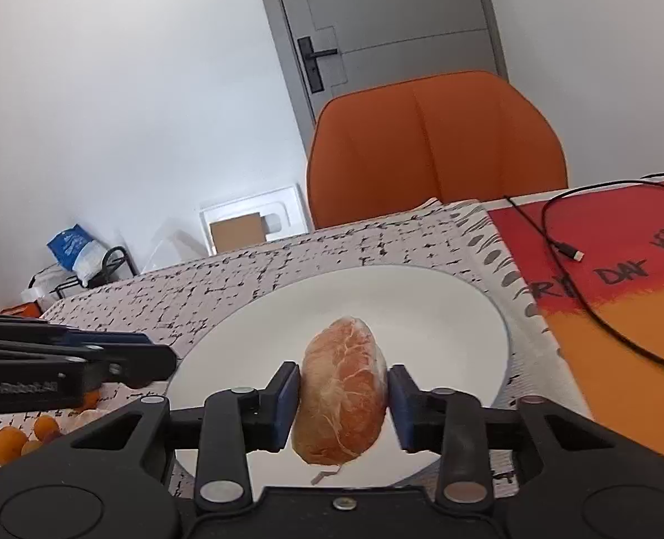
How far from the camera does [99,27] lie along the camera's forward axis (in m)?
1.45

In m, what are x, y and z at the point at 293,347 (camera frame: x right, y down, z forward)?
(-0.028, 0.056, 0.297)

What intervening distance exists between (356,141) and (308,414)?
0.66m

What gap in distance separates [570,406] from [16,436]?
15.24 inches

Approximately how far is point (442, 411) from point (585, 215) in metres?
0.39

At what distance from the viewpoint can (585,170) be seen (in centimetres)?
104.8

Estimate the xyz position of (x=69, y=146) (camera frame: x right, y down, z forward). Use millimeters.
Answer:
(-1311, -614, 1702)

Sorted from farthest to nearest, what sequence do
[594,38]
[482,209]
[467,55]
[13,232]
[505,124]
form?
[13,232]
[467,55]
[594,38]
[505,124]
[482,209]

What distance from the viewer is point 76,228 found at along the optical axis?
1846 millimetres

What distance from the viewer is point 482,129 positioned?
28.06 inches

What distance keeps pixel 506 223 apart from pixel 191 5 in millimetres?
1657

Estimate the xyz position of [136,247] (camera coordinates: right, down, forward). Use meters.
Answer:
(-0.977, -0.109, 1.917)

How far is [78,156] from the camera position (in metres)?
1.72

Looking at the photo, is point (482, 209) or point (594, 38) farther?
point (594, 38)

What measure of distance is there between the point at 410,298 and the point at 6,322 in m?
0.26

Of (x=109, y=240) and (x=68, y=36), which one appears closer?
(x=68, y=36)

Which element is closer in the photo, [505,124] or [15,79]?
[505,124]

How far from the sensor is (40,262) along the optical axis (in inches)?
78.01

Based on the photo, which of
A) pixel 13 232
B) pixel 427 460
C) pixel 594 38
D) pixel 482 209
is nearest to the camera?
pixel 427 460

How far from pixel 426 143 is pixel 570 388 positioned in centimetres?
64.0

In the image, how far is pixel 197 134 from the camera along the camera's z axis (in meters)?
1.67

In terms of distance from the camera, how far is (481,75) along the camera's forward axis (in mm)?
718

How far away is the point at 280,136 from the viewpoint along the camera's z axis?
5.439ft
